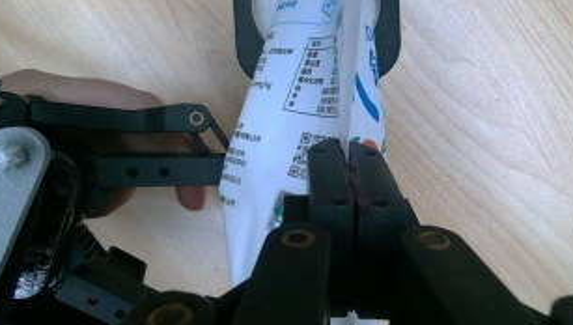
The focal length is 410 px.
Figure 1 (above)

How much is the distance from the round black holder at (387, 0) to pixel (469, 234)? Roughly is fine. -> ~168 mm
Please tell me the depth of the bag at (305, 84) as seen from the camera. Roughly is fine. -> Its depth is about 141 mm.
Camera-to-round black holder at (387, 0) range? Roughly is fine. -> Looks like 177 mm.
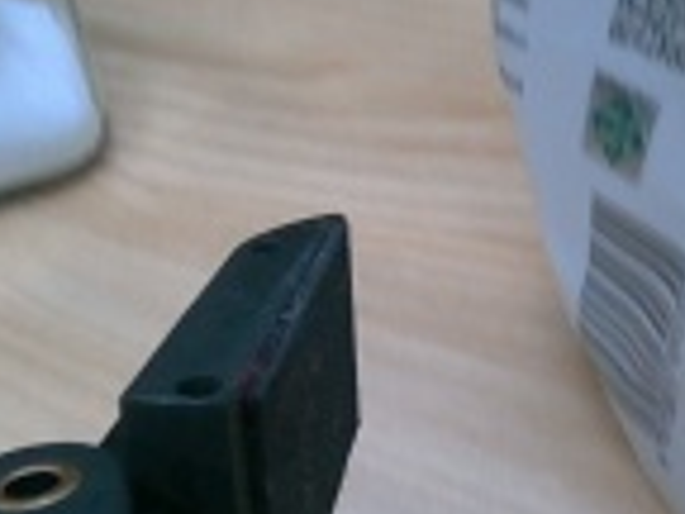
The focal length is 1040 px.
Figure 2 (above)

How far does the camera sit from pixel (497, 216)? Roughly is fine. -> It's 222 mm away.
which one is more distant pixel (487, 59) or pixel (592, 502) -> Probably pixel (487, 59).
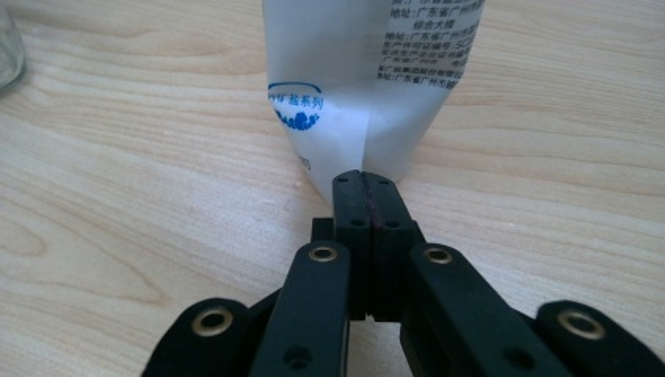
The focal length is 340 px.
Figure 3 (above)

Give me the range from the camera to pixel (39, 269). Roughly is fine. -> 114 mm.
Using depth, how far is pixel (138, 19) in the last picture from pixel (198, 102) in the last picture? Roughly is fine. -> Just about 92 mm.
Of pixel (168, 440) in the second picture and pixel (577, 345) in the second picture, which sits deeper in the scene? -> Pixel (577, 345) in the second picture is further.
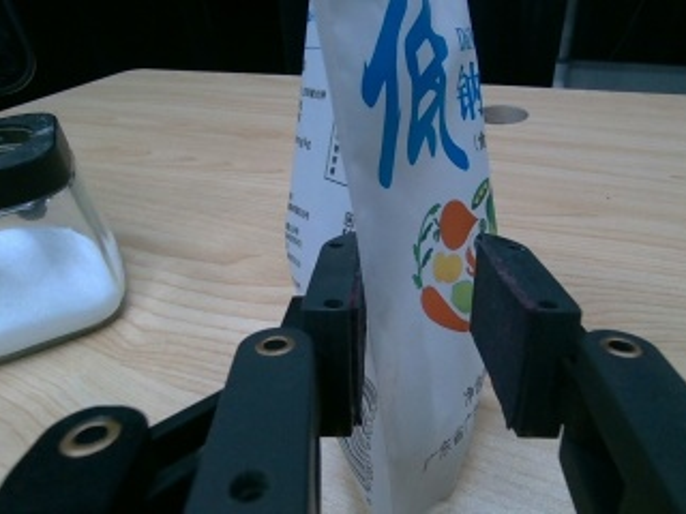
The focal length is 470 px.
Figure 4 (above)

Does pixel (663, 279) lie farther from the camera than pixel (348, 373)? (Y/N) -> Y
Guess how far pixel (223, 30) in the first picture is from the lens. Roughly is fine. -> Depth: 264 mm.
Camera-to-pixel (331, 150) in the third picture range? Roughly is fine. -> About 110 mm from the camera.
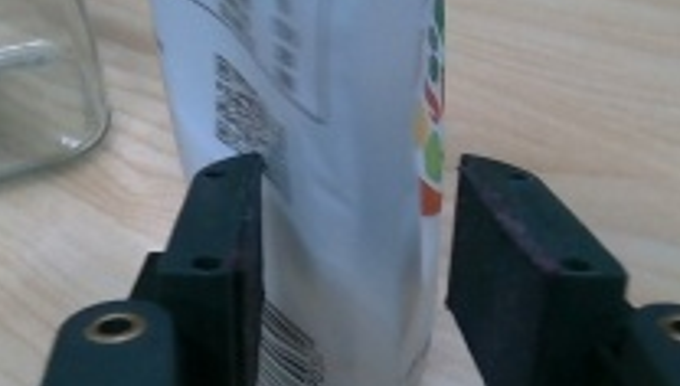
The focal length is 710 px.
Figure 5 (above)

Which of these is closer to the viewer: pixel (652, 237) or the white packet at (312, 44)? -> The white packet at (312, 44), I think.
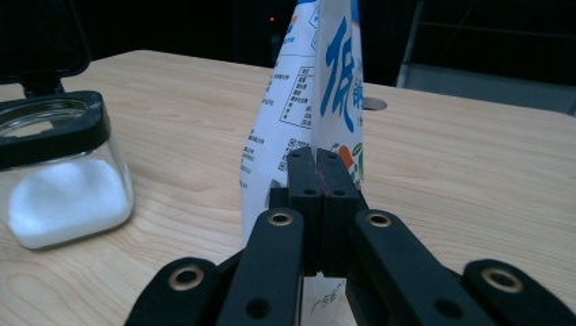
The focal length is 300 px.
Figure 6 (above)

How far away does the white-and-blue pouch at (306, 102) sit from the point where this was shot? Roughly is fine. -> Roughly 126 mm.
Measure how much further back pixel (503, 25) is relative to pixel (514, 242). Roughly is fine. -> Around 1008 mm, I think.
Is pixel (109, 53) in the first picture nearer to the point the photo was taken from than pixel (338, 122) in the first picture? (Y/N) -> N
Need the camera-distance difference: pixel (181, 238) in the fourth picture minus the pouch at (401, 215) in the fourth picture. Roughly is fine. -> by 194 mm
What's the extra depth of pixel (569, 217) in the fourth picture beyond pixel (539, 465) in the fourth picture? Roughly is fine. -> About 113 mm.
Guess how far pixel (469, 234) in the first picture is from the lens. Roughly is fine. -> 266 mm, roughly.
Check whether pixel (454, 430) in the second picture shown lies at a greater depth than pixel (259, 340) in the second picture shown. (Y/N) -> Y
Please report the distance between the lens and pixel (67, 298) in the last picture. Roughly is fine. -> Its depth is about 169 mm.
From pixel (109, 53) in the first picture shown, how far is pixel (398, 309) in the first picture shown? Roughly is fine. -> Somewhere around 257 mm.
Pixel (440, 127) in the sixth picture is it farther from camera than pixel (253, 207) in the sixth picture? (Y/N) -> Y
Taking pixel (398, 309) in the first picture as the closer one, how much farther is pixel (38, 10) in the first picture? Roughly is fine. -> Roughly 195 mm farther from the camera.
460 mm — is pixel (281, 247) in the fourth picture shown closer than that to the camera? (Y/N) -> Y
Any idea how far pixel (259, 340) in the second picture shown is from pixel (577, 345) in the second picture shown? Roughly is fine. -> It comes to 120 mm.
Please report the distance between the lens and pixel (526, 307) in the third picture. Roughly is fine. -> Pixel (526, 307) in the third picture sits about 112 mm away.
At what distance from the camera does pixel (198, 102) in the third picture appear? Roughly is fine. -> About 165 mm.
